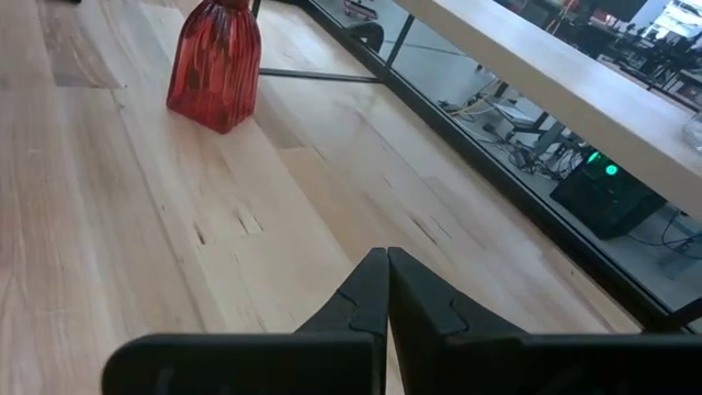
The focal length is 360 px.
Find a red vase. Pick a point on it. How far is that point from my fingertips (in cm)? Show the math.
Where the fingertips would meet: pixel (386, 260), depth ≈ 10.9 cm
Red vase: pixel (217, 55), depth ≈ 24.6 cm
Ahead = object depth − fingertip depth = 24.6 − 10.9 = 13.7 cm
Right of the fingertips ≈ -10.3 cm
Down from the fingertips ≈ -11.8 cm
Straight-line distance = √(ahead² + right² + down²) = √(13.7² + (-10.3)² + (-11.8)²) = 20.8 cm
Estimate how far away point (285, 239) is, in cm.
22.8
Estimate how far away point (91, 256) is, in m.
0.173
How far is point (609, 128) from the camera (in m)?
0.138
